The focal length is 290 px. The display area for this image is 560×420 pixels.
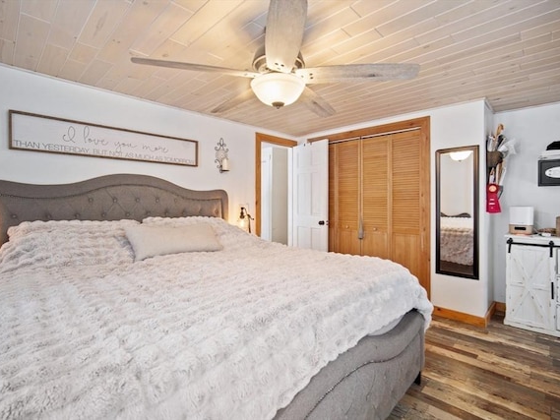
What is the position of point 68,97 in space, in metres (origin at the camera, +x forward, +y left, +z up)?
(2.53, 1.82, 0.97)

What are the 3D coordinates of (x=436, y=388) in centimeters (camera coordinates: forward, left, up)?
(195, -106, -121)

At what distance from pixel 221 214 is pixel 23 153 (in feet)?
6.10

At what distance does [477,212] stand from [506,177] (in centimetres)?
72

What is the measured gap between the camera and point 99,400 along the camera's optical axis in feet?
2.09

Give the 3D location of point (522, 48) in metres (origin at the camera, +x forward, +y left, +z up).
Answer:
(1.90, -1.62, 1.08)

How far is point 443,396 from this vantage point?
1.85 meters

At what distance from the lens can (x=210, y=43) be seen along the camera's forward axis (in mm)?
1893

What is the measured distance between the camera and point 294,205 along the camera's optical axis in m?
4.51

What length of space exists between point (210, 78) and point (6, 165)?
67.3 inches

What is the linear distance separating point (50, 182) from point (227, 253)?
1.60 metres

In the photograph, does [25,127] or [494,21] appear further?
[25,127]

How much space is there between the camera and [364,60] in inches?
81.5

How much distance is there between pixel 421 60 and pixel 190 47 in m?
1.63

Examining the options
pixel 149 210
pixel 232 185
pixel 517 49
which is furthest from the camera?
pixel 232 185

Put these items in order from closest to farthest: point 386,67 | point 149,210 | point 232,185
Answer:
point 386,67 → point 149,210 → point 232,185

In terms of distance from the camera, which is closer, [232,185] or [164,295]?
[164,295]

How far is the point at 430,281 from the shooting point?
130 inches

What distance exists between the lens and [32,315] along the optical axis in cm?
106

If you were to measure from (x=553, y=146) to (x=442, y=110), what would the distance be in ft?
3.74

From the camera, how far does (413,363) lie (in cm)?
183

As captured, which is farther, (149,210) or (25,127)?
(149,210)

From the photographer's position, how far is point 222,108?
2310 mm
